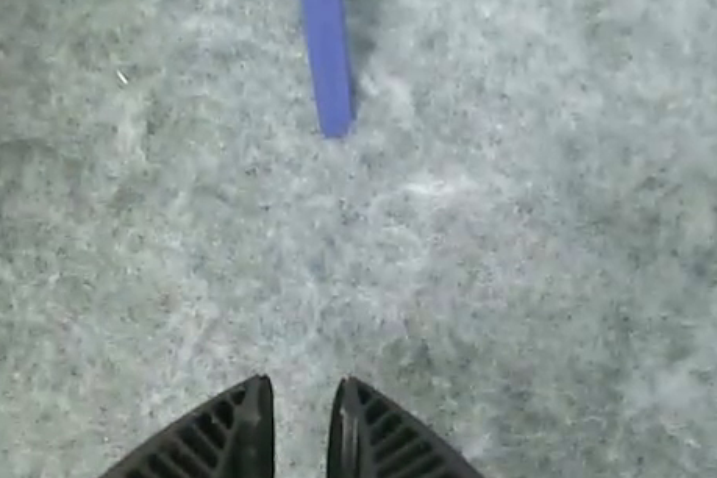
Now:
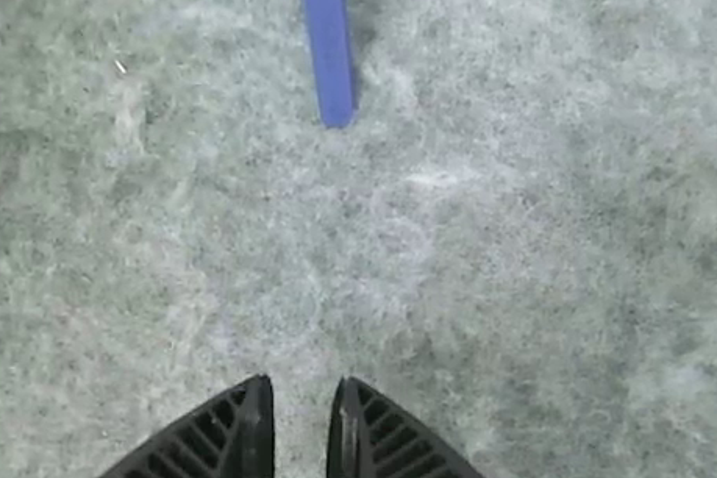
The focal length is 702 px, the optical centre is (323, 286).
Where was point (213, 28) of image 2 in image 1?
[213, 40]
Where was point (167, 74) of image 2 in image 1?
[169, 85]
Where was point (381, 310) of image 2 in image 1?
[379, 317]
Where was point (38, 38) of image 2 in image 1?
[41, 49]
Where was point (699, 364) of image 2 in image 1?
[692, 371]
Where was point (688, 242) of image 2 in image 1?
[681, 251]
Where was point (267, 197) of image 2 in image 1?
[267, 206]
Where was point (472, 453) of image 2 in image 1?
[469, 458]
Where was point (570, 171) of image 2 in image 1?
[566, 180]
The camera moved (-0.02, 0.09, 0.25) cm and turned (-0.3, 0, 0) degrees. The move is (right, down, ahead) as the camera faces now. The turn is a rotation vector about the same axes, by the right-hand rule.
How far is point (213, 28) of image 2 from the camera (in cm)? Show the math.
Match in image 1: (213, 40)
Lens distortion: small
Without the rotation = (213, 40) rotated by (0.3, 0, 0) degrees = (213, 36)
Shift in y = 36 − 28 = 8 px, too small to triangulate
Estimated depth ≈ 17.7 cm
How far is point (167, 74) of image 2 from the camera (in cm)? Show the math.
Match in image 1: (169, 85)
Lens distortion: small
Without the rotation = (169, 85) rotated by (0.3, 0, 0) degrees = (169, 81)
Shift in y = 81 − 74 = 7 px, too small to triangulate
Estimated depth ≈ 17.4 cm
